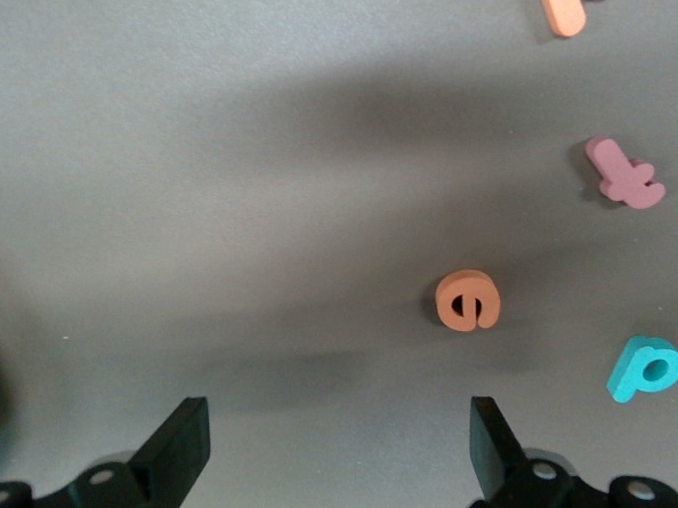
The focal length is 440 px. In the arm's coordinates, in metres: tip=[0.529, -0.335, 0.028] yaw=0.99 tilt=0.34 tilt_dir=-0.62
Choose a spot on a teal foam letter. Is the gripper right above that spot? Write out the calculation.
Teal foam letter: at (651, 364)
Going straight down, the gripper lands at: (346, 348)
Offset right in the image ≈ 0.136 m
Offset up in the image ≈ -0.009 m
Image right, in the arm's axes = (cos(yaw), sin(yaw)) = (cos(0.99), sin(0.99)) = (0.549, 0.836)
Image up, in the arm's axes = (-sin(yaw), cos(yaw)) = (-0.836, 0.549)
Move = offset right × image right + offset up × image up = 0.136 × (0.549, 0.836) + (-0.009) × (-0.836, 0.549) = (0.082, 0.109) m
New position = tip + move = (0.529, -0.335) + (0.082, 0.109) = (0.611, -0.226) m
Length of the move = √(0.082² + 0.109²) = 0.136 m
Lined up (within 0.02 m)? 0.136 ≥ 0.02, so no
